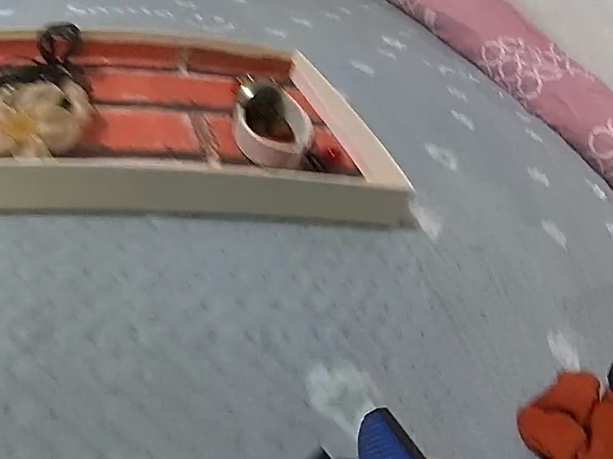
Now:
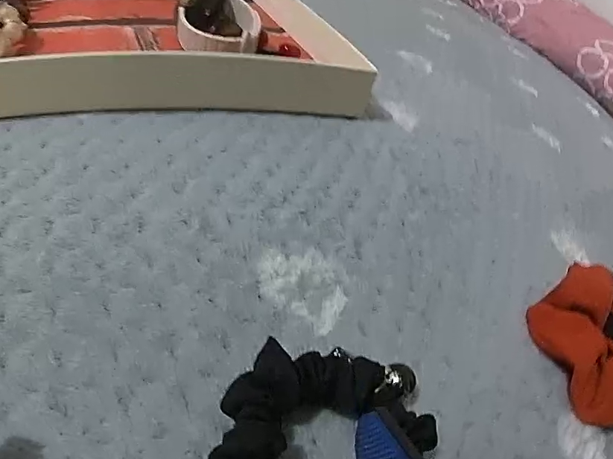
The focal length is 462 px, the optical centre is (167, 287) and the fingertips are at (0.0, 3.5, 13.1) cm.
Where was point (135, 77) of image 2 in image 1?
[203, 190]
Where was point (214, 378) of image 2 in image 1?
out of view
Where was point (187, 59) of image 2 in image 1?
[251, 179]
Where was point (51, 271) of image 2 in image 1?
[141, 378]
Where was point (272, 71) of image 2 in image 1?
[324, 191]
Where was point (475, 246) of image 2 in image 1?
[481, 355]
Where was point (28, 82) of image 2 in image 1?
[106, 185]
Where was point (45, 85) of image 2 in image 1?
[121, 189]
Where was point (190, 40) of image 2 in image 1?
[246, 143]
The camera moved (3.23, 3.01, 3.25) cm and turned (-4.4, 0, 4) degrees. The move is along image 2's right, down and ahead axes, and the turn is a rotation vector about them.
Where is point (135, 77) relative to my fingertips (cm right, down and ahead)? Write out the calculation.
Match in image 1: (203, 190)
Lens distortion: too large to triangulate
Estimated depth ≈ 21.3 cm
Right of the camera ≈ -1.6 cm
Down from the camera ≈ -10.5 cm
From the fingertips = (right, down, depth) − fingertips = (-1.6, -10.5, 21.3) − (0.0, 3.5, 13.1) = (-1.6, -14.0, 8.2) cm
Would closing now pinch that exact spot? no
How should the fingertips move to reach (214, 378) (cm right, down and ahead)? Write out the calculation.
Match in image 1: out of view, so can't triangulate
Estimated depth ≈ 14.1 cm
Right of the camera = (x − centre x) × depth ÷ focal length = (214 − 167) × 14.1 ÷ 462 = 1.4 cm
Down from the camera = (y − centre y) × depth ÷ focal length = (378 − 287) × 14.1 ÷ 462 = 2.8 cm
From the fingertips = (right, down, depth) − fingertips = (1.4, 2.8, 14.1) − (0.0, 3.5, 13.1) = (1.4, -0.7, 1.0) cm
Would closing now pinch that exact spot? maybe
